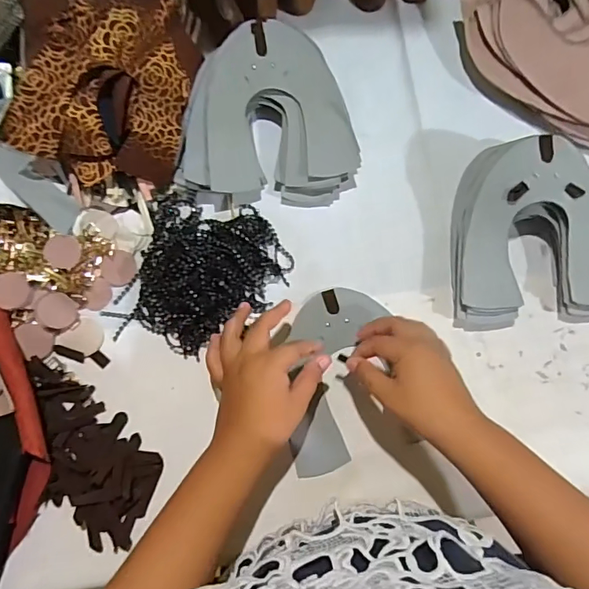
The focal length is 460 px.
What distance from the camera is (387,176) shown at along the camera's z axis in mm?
500

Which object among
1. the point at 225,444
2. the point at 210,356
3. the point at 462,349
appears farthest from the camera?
the point at 462,349

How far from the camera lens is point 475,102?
0.518 metres

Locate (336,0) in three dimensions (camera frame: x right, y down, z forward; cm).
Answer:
(5.1, -35.4, 55.2)

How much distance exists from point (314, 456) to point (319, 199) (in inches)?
10.20

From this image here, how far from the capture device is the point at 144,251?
1.517ft

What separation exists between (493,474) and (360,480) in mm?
134

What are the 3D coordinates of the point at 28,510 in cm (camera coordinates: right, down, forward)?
(-23.6, 19.2, 40.8)

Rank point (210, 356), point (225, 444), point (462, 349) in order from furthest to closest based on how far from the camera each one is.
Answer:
point (462, 349), point (210, 356), point (225, 444)

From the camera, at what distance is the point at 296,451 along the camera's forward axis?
0.429 m

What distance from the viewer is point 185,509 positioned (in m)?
0.327

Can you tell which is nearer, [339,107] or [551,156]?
[551,156]

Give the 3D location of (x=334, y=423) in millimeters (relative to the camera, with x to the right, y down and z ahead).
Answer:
(38, 123, 435)

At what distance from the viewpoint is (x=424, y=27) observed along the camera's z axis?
542mm

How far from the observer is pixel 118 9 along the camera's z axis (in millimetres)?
449

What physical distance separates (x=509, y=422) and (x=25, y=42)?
598 millimetres

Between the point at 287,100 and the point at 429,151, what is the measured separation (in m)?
0.166

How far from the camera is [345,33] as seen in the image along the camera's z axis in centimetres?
53.5

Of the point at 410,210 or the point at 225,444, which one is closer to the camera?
the point at 225,444

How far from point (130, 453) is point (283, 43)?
0.439 metres

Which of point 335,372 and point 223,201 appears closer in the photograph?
point 335,372

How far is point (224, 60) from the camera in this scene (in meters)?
0.480

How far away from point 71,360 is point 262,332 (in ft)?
0.661
